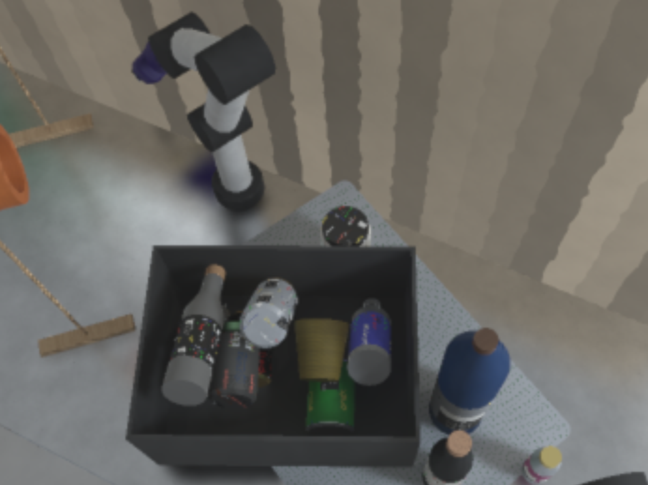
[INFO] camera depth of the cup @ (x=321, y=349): 1.030 m
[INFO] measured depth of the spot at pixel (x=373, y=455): 1.015 m
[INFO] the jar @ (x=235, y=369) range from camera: 1.017 m
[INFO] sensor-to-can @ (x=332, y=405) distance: 1.059 m
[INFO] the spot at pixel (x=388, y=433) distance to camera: 1.106 m
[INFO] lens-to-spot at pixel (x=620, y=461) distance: 1.068 m
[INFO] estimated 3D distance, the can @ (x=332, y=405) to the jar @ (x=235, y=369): 0.159 m
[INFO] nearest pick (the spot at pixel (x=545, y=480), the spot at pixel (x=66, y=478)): the spot at pixel (x=545, y=480)
